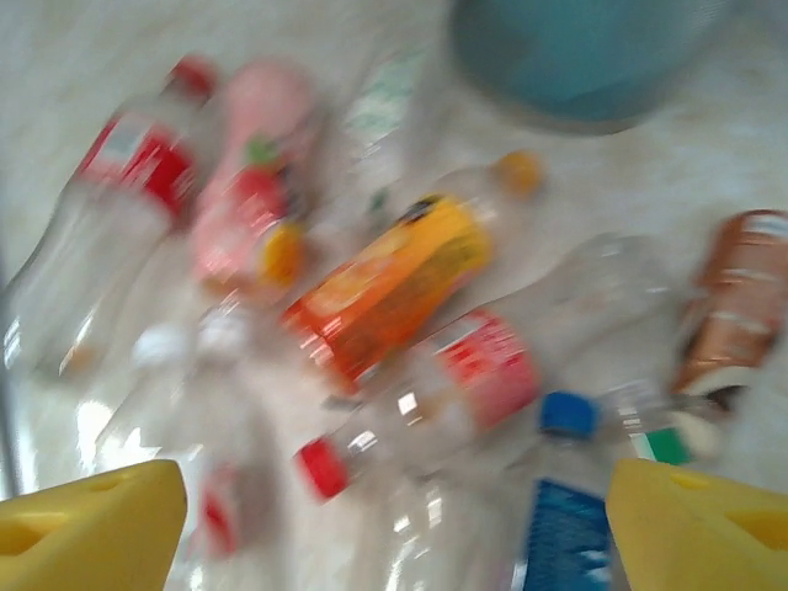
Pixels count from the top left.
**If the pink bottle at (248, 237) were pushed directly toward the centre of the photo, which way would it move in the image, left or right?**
Right

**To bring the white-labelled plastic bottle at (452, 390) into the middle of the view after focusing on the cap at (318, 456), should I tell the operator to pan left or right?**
Right

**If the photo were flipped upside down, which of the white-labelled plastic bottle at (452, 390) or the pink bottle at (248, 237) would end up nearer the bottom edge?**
The pink bottle

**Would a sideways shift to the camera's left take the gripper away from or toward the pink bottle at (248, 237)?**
Toward

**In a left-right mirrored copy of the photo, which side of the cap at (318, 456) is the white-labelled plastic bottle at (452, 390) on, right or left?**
Left

